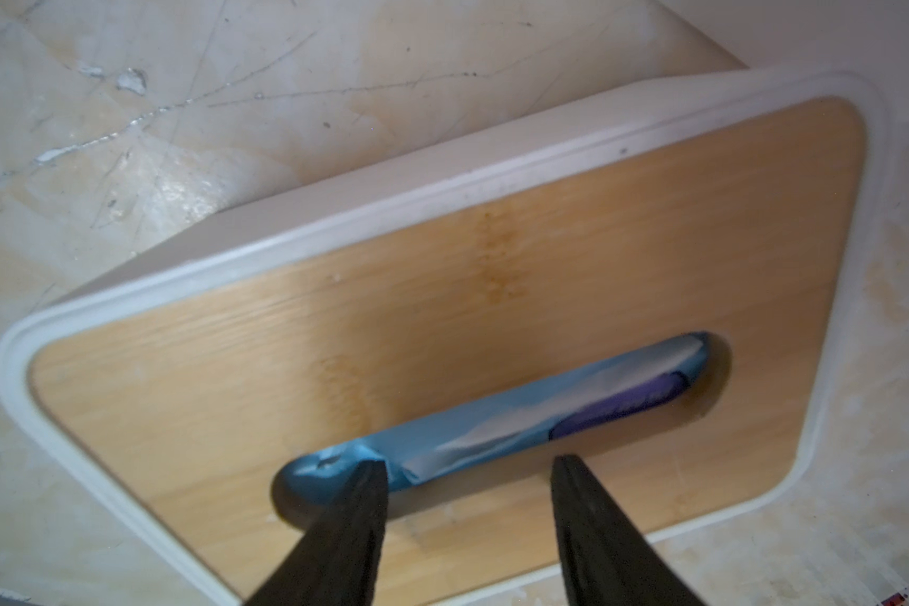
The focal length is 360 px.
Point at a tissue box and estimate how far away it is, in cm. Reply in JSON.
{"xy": [447, 280], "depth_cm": 7.0}
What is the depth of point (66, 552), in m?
0.164
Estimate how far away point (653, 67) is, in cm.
11.4
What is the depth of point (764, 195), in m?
0.070
